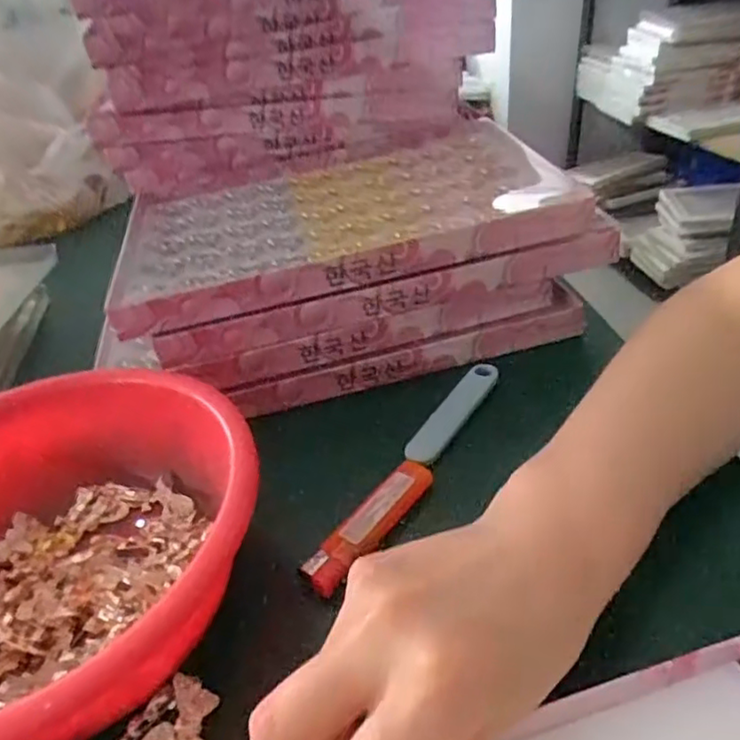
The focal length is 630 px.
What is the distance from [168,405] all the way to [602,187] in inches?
90.26

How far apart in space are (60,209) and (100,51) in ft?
0.990

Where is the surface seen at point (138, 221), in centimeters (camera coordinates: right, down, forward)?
(-17.2, -11.1, 47.2)

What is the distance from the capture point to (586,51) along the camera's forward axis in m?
2.327

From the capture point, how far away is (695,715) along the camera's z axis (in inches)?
8.56

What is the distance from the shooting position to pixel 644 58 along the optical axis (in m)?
2.068

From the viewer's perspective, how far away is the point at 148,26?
433mm

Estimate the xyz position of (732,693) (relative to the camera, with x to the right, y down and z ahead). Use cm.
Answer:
(12.6, 11.2, 22.0)

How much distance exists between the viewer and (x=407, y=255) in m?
0.366

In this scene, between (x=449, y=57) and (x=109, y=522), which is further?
(x=449, y=57)

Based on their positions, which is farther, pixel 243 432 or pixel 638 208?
pixel 638 208

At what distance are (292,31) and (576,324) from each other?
284 mm

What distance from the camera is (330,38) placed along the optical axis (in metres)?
0.453

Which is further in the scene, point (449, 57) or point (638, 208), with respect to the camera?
point (638, 208)

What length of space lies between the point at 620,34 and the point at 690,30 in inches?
11.13

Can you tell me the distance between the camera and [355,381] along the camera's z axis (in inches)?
15.56

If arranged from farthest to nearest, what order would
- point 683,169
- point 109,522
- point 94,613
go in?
1. point 683,169
2. point 109,522
3. point 94,613

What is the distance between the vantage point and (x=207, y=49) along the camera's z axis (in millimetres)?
445

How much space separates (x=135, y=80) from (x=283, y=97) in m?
0.106

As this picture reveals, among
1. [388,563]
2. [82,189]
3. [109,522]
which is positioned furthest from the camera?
[82,189]

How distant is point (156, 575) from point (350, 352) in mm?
171

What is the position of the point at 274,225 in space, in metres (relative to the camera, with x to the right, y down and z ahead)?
(-0.065, -0.099, 0.434)

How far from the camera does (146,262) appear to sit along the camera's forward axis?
15.91 inches
